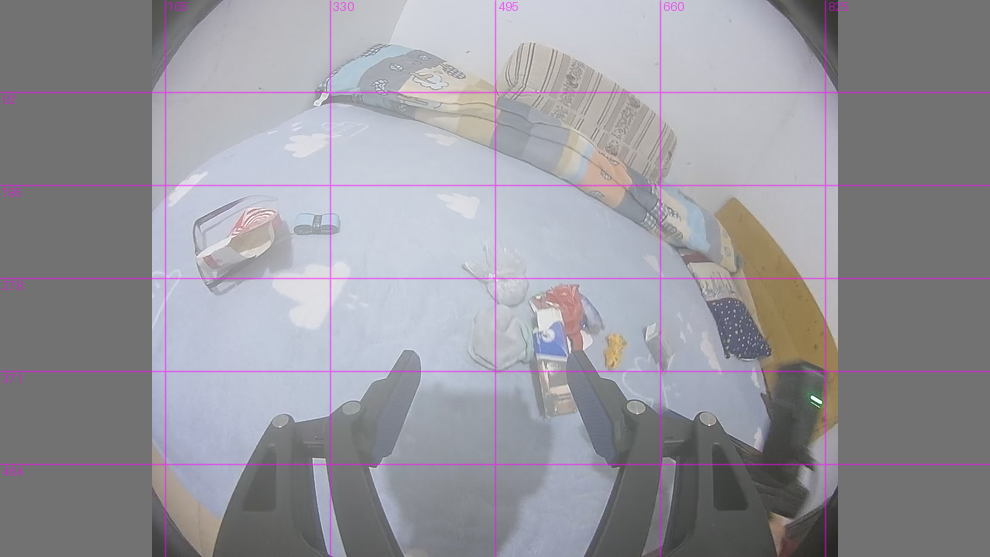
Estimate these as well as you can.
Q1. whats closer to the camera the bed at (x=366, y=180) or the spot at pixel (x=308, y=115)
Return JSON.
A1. {"value": "bed at (x=366, y=180)"}

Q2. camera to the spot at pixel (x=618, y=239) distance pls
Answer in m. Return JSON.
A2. {"value_m": 0.660}

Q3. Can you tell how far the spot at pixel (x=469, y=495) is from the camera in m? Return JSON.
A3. {"value_m": 0.172}

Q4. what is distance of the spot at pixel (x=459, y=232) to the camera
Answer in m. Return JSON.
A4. {"value_m": 0.392}

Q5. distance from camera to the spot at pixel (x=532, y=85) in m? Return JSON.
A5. {"value_m": 0.712}

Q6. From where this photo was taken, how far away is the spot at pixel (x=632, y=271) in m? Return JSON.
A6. {"value_m": 0.573}

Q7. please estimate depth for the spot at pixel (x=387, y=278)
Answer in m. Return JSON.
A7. {"value_m": 0.287}

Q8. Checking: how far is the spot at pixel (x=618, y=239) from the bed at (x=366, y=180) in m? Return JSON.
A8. {"value_m": 0.627}

